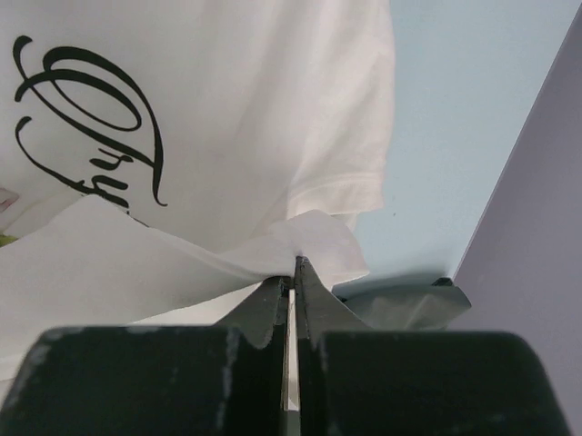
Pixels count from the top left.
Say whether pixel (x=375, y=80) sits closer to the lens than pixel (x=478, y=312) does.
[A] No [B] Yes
[B]
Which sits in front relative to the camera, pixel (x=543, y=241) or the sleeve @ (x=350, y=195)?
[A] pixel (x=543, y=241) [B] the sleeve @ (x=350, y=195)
[B]
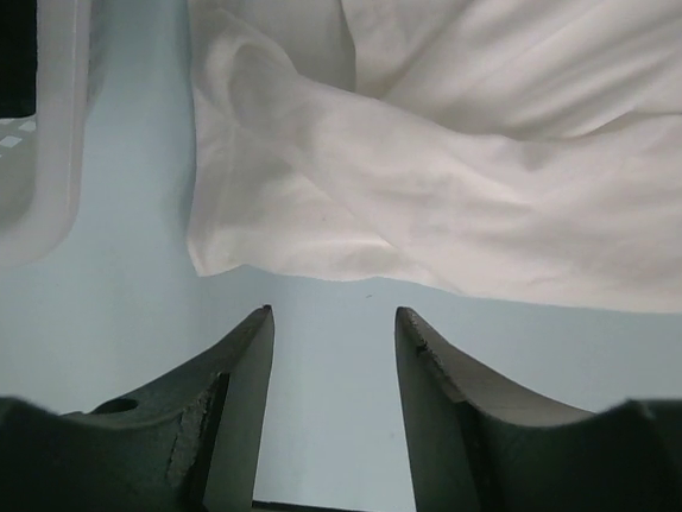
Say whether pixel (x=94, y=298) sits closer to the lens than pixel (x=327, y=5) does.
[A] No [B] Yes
[A]
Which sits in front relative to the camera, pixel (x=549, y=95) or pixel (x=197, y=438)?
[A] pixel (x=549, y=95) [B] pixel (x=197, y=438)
[B]
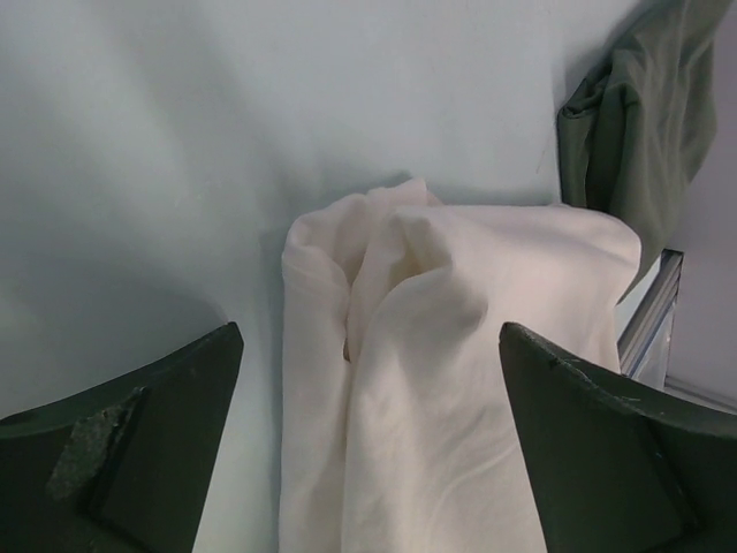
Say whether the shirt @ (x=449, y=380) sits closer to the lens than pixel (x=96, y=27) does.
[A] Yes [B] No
[B]
